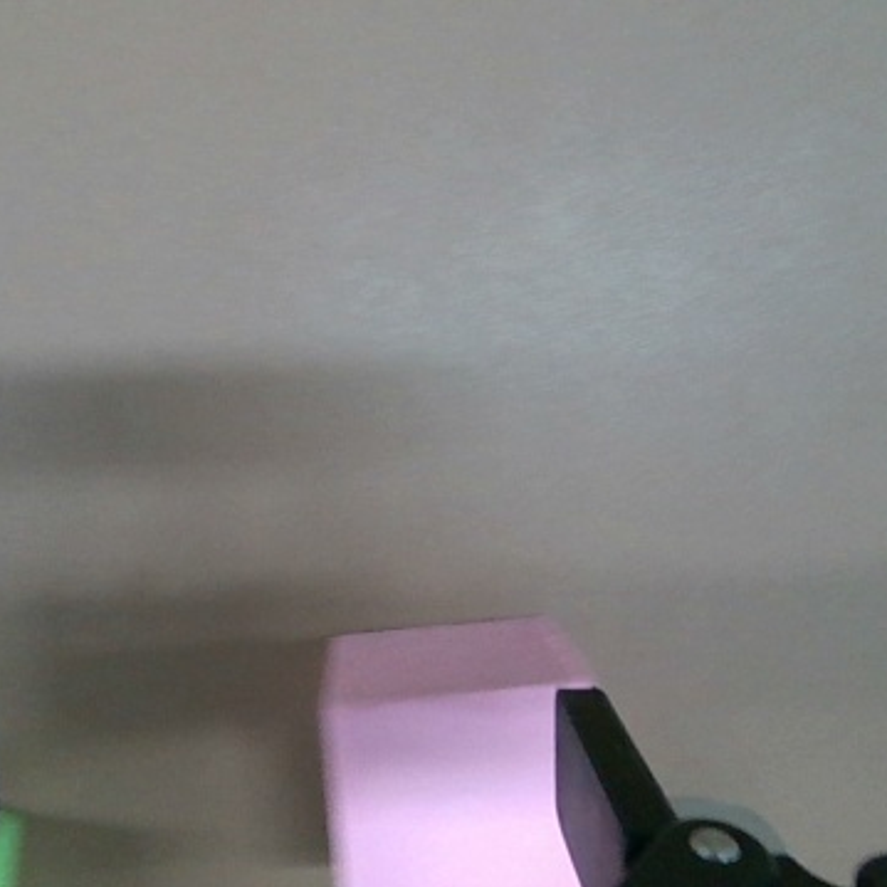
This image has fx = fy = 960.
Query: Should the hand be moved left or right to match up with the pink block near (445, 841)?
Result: Right.
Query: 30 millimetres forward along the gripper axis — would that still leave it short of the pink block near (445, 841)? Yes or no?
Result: Yes.
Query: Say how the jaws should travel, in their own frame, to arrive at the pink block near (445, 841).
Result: 35 millimetres to the right, 55 millimetres down, 44 millimetres forward.
